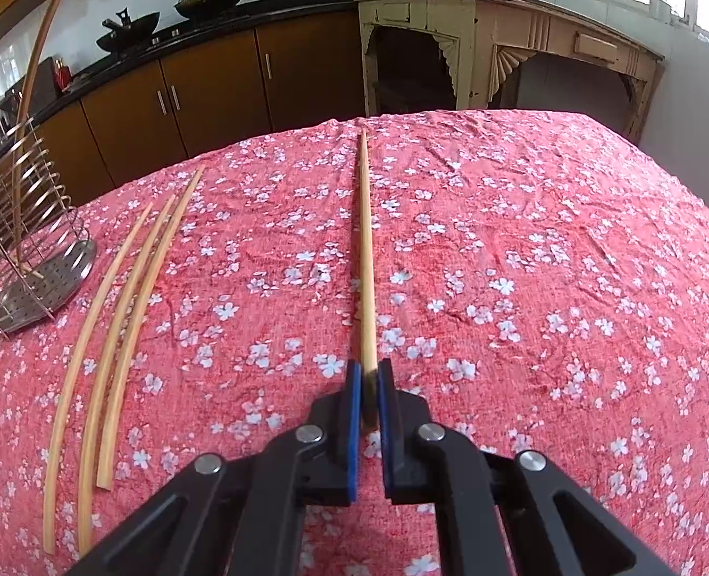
### Please tell me whether the surface at 332,289 or the surface at 476,198 is farther from the camera.
the surface at 476,198

### Tell me which of the surface at 160,93 and the surface at 107,421 sits nearer to the lens.
the surface at 107,421

### Is the surface at 438,67 nearer the camera than the surface at 142,464, or is it the reverse?
the surface at 142,464

### what depth is the surface at 213,250 at
Give it in cm.
around 18.3 centimetres

### Estimate the distance that separates the surface at 332,289 and the surface at 142,464. Give it in cm.
around 12.2 centimetres

### Kindly provide the distance between the surface at 213,250 and the surface at 438,67. Give it in cm.
around 138.4 centimetres

### How far does the surface at 160,93 sit from the surface at 476,198 in cm?
around 124.3 centimetres

